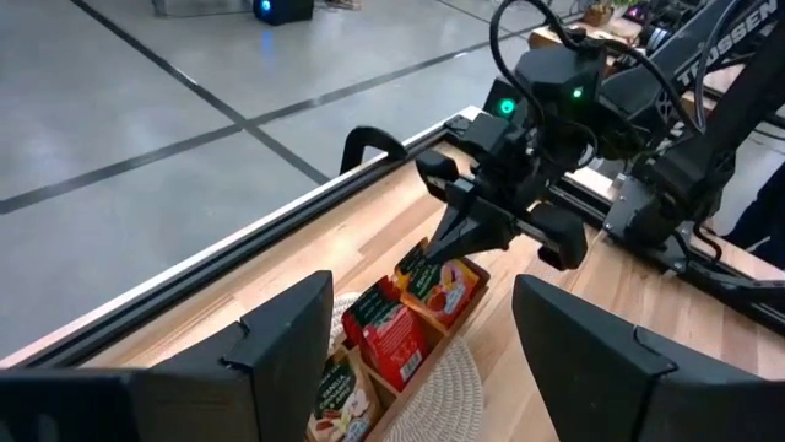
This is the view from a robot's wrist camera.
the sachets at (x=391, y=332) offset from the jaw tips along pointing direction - 0.19m.
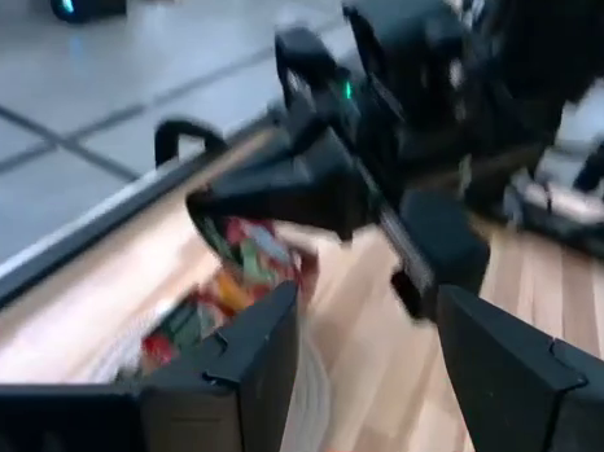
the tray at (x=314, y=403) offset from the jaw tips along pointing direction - 0.19m.
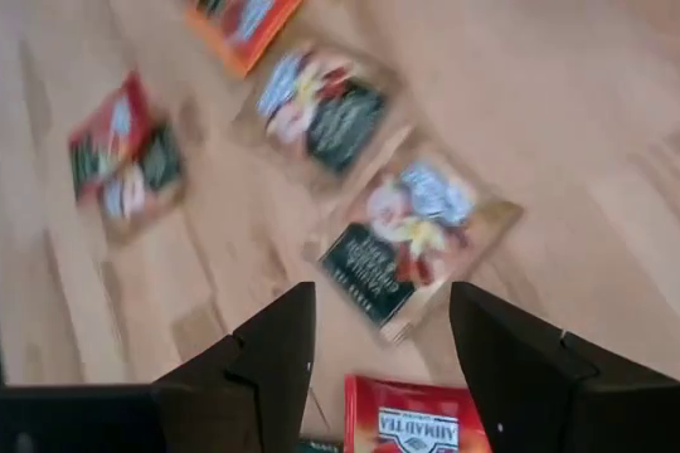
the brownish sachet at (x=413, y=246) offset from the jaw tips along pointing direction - 0.06m.
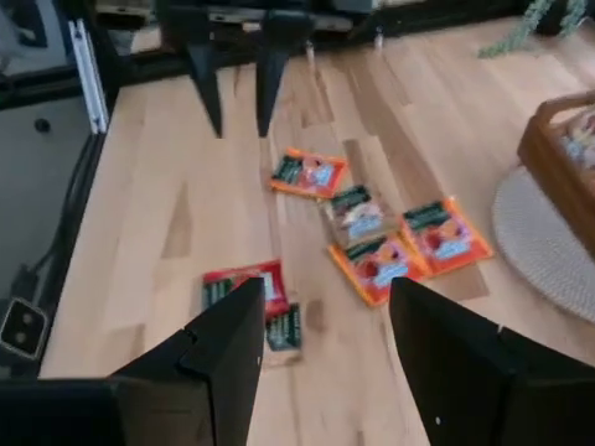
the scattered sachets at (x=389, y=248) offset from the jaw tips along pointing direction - 0.25m.
